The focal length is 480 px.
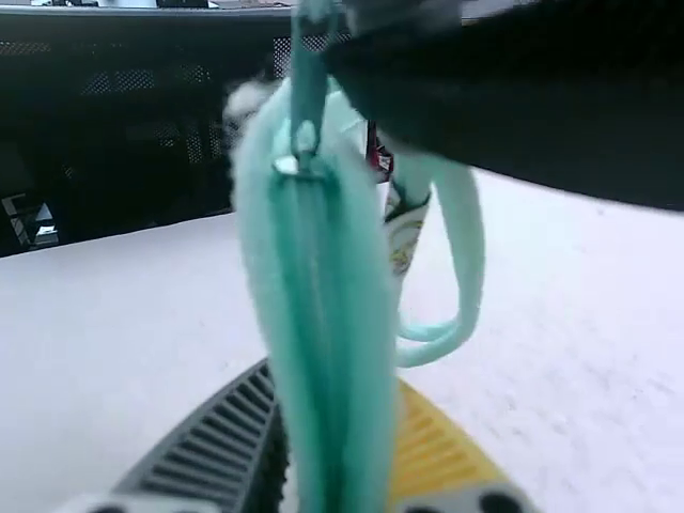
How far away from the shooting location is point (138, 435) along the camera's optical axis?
0.29m

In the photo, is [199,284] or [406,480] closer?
[406,480]

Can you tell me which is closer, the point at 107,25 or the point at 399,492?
the point at 399,492

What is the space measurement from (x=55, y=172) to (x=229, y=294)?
0.922 feet

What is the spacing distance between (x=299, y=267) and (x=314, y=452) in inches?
1.44

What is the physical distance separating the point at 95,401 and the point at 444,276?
0.29m

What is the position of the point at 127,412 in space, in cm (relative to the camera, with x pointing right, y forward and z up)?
(-13.7, 31.0, -10.0)

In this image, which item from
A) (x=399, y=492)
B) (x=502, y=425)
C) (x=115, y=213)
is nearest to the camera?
(x=399, y=492)

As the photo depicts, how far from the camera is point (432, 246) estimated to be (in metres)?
0.48

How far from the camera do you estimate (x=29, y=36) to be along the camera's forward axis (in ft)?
1.35

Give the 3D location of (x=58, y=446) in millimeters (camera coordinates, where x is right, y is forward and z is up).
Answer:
(-169, 289, -114)

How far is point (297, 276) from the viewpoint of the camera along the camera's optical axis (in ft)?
0.32

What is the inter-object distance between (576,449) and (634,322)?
147mm

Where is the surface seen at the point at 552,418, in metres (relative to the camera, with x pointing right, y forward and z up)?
(0.132, 0.303, -0.102)

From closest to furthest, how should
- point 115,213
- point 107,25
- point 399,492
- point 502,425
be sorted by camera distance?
point 399,492
point 502,425
point 107,25
point 115,213

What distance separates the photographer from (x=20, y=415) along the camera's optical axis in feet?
1.01

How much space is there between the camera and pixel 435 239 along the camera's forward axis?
1.605 ft

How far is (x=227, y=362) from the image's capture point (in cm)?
34.5

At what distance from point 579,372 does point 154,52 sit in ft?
1.48

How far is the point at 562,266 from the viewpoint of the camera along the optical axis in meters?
0.45

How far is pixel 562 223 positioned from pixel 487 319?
0.20 meters

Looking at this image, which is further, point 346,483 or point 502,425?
point 502,425

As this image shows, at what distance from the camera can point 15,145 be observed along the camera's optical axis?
49.9 cm
